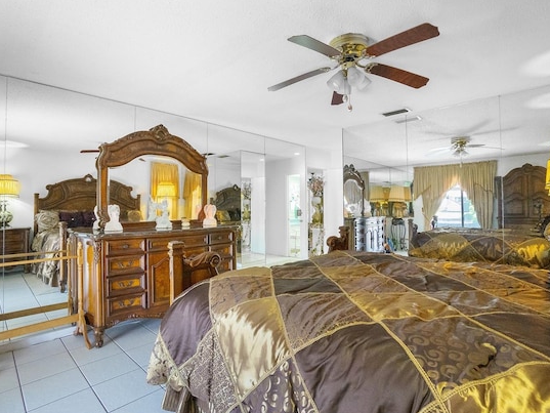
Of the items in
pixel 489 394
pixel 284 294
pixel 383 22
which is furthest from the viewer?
pixel 383 22

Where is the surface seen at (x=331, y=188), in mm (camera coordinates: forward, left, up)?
(6355, -1182, 393)

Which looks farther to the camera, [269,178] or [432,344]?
[269,178]

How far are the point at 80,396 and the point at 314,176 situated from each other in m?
5.47

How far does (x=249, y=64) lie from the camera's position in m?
2.42

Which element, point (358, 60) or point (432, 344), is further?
point (358, 60)

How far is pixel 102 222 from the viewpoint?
2898 mm

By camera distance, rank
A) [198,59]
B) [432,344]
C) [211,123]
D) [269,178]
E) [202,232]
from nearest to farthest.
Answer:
[432,344] < [198,59] < [202,232] < [211,123] < [269,178]

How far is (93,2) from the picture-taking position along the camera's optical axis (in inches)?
64.4

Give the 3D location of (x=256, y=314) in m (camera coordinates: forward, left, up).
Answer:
(1.16, 0.08, -0.42)

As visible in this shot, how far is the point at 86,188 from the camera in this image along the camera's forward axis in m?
3.05

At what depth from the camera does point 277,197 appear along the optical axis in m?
6.73

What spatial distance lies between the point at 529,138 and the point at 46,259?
183 inches

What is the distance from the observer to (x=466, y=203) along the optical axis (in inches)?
139

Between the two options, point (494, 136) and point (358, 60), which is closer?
point (358, 60)

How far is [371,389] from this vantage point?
808 millimetres

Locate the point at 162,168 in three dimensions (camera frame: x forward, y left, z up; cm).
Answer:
(348, 136, 46)

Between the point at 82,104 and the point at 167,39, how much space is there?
161 centimetres

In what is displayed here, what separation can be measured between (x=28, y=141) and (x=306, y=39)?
114 inches

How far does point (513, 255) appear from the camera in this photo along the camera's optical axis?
3199 millimetres

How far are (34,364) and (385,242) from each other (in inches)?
161

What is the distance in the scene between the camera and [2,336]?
2.10m

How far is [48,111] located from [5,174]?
0.79 m
